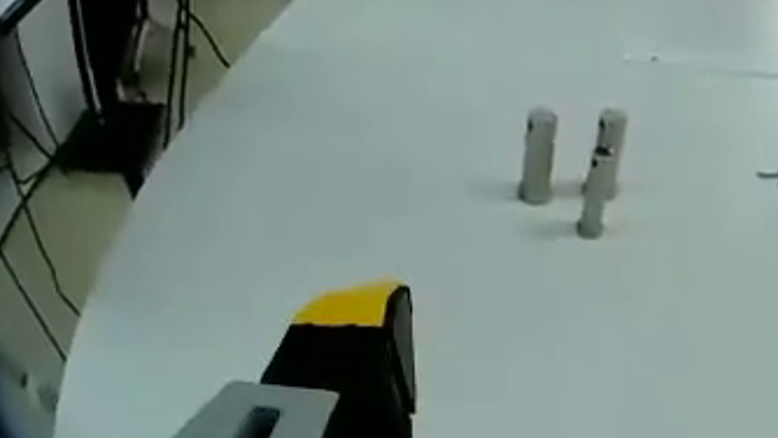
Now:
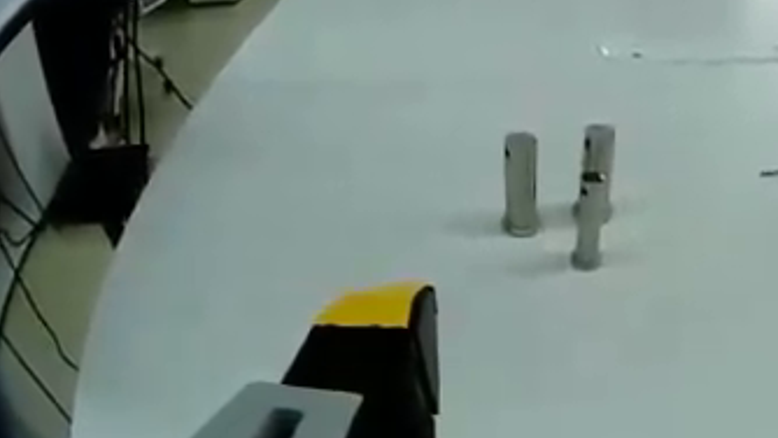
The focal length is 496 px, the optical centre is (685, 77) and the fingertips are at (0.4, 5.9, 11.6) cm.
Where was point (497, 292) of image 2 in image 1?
[505, 255]
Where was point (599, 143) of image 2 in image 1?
[613, 125]
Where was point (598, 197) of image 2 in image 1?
[606, 173]
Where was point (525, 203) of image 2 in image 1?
[540, 175]
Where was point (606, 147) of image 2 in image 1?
[619, 131]
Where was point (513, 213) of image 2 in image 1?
[528, 182]
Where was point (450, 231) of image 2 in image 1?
[466, 195]
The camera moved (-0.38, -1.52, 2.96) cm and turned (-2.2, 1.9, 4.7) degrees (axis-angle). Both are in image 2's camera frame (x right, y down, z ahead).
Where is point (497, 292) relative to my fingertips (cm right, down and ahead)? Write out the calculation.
Match in image 1: (505, 255)
Lens distortion: too large to triangulate
Depth by eye ~ 24.0 cm
Right of the camera ~ -10.4 cm
Down from the camera ~ 11.8 cm
Offset = (right, down, depth) - fingertips = (-10.4, 11.8, 24.0) - (0.4, 5.9, 11.6) = (-10.8, 5.9, 12.4) cm
If I closed now, would that point be between the fingertips? no
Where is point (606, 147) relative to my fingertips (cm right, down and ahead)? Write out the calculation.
Match in image 1: (619, 131)
Lens distortion: small
Corrected for the turn = (619, 131) rotated by (2.2, -1.9, -4.7) degrees = (606, 118)
Parallax in y = 118 - 147 = -29 px
Pixels from centre = 118 - 77 = 41 px
Depth = (focal length * move down - pixels from centre * move ahead) / parallax = (496 * (-1.52) - 41 * 2.96) / (-29) = (-753.92 - 121.36) / (-29) = -875.28 / (-29) = 30.2 cm
Right of the camera ~ -4.9 cm
Down from the camera ~ 4.4 cm
Offset = (right, down, depth) - fingertips = (-4.9, 4.4, 30.2) - (0.4, 5.9, 11.6) = (-5.3, -1.5, 18.6) cm
If I closed now, would that point be between the fingertips? no
